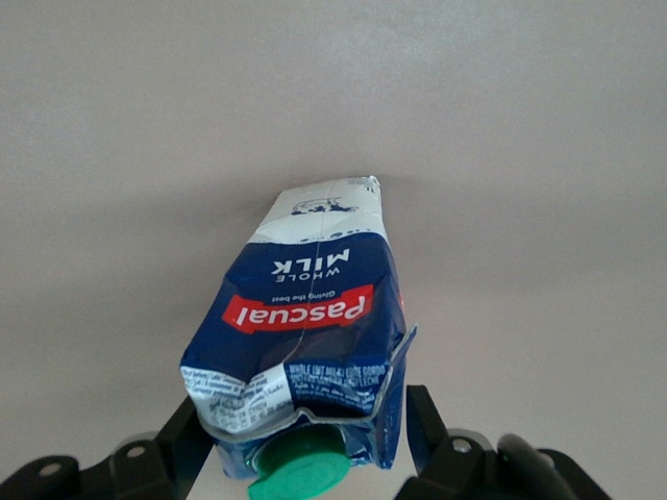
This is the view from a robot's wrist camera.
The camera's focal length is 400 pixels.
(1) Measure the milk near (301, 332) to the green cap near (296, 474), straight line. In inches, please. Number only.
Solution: 1.8
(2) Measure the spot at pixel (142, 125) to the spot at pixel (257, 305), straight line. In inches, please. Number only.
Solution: 8.1
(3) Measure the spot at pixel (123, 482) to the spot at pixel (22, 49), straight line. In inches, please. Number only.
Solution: 12.3
